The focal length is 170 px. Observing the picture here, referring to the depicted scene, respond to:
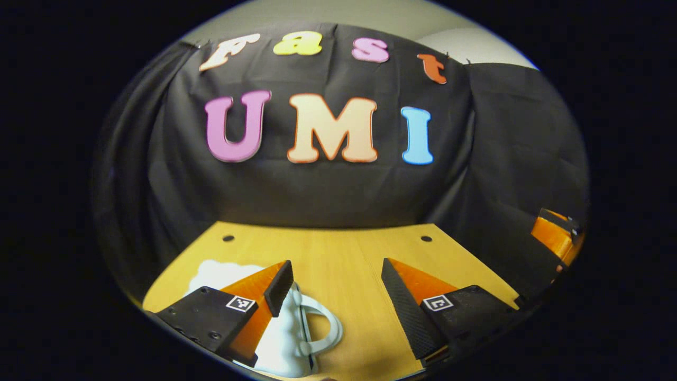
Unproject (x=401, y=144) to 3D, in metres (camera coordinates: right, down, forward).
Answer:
(0.265, -0.233, 0.649)

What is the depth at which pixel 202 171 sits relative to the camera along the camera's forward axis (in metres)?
0.563

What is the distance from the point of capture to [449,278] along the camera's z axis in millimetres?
373

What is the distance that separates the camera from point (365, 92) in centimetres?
56.2

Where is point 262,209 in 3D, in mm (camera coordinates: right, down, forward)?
(-318, 77, 657)

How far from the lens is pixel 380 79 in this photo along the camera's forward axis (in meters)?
0.550

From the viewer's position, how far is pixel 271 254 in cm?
50.1

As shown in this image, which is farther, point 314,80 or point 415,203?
point 415,203

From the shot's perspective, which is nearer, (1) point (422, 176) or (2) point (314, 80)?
(2) point (314, 80)

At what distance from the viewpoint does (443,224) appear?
30.47 inches

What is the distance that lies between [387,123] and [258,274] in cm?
69.5

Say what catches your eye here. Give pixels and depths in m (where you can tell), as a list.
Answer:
- yellow wooden tabletop (338,259): 0.504 m
- small pale blue-white plastic suitcase (280,338)

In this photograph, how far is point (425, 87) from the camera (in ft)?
1.889

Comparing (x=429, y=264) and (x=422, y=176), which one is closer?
(x=429, y=264)

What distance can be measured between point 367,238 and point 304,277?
0.314 meters

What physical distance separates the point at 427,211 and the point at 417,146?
37.3cm

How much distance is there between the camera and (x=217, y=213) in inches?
25.25

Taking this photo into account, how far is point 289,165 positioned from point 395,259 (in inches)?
21.14
